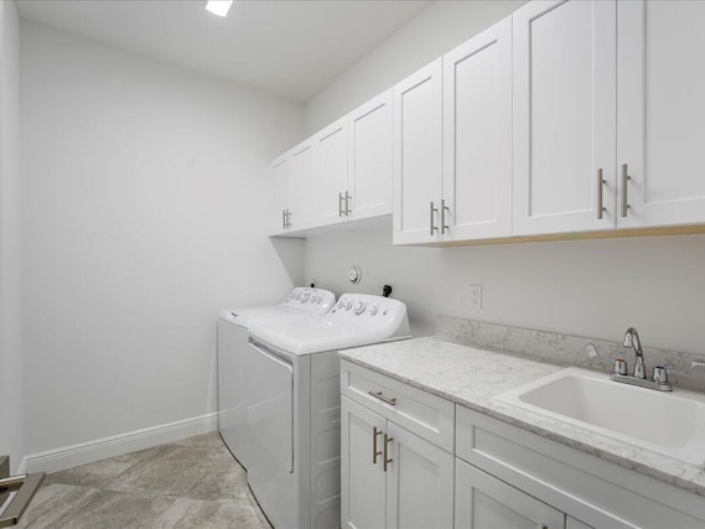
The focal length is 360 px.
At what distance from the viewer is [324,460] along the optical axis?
165 cm

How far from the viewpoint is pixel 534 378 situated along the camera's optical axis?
1245mm

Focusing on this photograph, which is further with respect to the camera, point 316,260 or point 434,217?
point 316,260

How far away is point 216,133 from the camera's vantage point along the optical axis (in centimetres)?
294

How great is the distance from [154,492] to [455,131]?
8.34 ft

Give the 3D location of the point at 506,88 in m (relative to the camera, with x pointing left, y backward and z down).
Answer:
(-0.56, -1.28, -0.64)

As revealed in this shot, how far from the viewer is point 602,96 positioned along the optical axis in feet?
3.36

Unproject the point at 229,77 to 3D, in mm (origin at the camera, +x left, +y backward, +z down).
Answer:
(982, -2928, -1507)

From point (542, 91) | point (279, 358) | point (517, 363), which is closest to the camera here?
point (542, 91)

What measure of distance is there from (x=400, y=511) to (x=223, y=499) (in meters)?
1.26

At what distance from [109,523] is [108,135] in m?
2.35

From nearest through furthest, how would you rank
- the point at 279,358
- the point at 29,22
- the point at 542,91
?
the point at 542,91, the point at 279,358, the point at 29,22

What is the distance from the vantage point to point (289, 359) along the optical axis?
1.66 metres

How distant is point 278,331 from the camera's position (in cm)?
185

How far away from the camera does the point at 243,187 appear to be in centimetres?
307

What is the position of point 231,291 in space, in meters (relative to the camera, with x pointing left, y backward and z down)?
(1.00, -3.00, 0.22)

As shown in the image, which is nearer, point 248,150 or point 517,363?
point 517,363

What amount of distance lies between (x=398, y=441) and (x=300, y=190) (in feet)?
6.15

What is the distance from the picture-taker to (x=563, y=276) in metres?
1.46

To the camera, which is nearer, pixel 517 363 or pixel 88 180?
pixel 517 363

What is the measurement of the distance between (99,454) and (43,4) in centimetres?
281

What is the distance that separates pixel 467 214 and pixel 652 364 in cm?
82

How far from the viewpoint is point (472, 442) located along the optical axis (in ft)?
3.41
